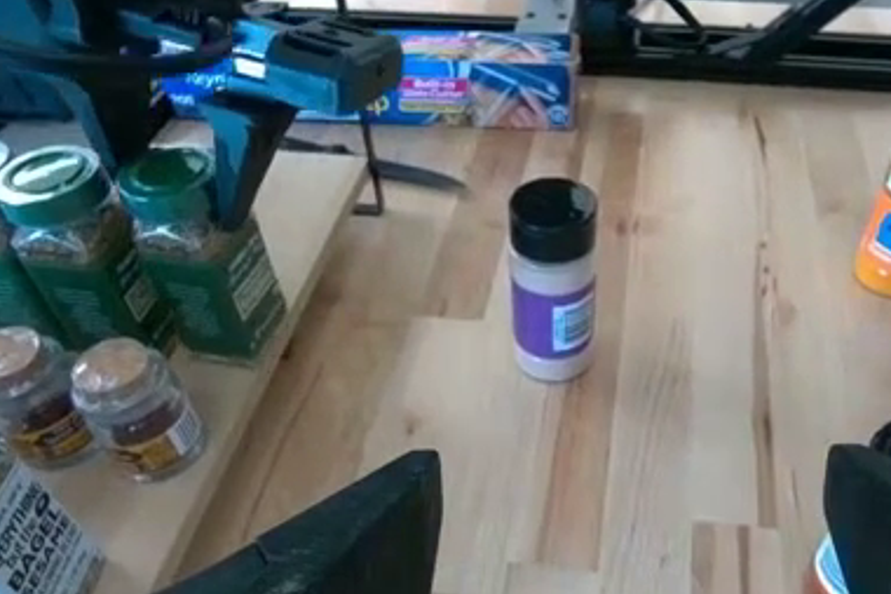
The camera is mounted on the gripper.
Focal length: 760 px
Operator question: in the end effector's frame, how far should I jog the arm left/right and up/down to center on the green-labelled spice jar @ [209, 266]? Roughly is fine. 169 millimetres to the left, 26 millimetres down
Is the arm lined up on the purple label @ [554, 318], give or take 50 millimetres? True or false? False
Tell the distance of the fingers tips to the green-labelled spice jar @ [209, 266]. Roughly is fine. 296 millimetres
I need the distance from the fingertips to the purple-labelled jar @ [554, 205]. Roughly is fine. 285 millimetres
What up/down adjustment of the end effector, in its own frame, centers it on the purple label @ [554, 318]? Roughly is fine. 67 millimetres down
